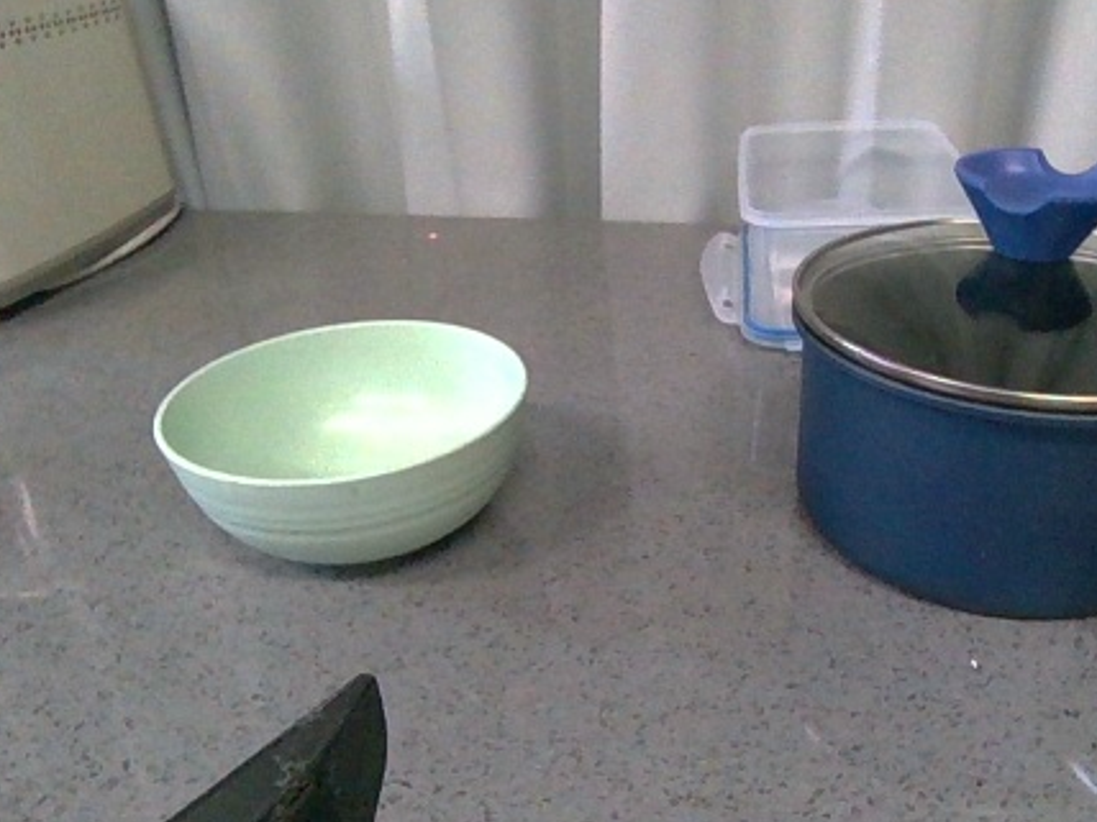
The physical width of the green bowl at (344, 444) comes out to 125mm.
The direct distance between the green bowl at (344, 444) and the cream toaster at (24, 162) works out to 332mm.
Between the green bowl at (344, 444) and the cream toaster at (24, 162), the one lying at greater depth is the cream toaster.
